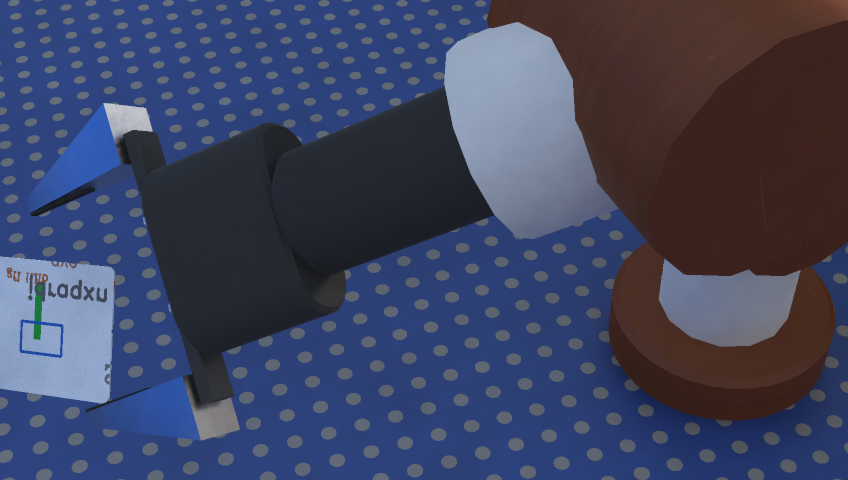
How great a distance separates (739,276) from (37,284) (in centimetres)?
34.6

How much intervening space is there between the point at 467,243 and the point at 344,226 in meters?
0.37

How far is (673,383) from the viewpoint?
0.71m

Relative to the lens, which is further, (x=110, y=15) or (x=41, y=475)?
(x=110, y=15)

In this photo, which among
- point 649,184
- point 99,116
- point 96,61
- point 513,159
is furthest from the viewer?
point 96,61

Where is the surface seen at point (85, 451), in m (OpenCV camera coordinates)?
(-0.182, 0.114, 0.713)

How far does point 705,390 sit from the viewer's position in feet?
2.30

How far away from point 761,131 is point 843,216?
0.28m

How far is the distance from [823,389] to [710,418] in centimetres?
7.0

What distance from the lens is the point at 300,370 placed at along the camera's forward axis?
29.55 inches

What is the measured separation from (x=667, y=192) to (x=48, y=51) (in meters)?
0.70

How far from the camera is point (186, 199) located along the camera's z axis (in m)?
0.48

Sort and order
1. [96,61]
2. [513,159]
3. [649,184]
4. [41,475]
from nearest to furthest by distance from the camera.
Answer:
[649,184]
[513,159]
[41,475]
[96,61]

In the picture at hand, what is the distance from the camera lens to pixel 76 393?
1.725 ft

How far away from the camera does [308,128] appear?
2.962 ft

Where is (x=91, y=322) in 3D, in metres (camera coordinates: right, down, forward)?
(-0.131, 0.033, 0.522)

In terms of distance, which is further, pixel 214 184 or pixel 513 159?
pixel 214 184

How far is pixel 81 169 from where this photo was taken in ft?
1.68

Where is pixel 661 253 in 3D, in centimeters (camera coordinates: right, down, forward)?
(7.1, 0.4, 39.6)

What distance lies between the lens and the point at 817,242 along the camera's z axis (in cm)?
64.5

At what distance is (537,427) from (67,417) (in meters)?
0.26

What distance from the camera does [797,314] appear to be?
2.386 feet
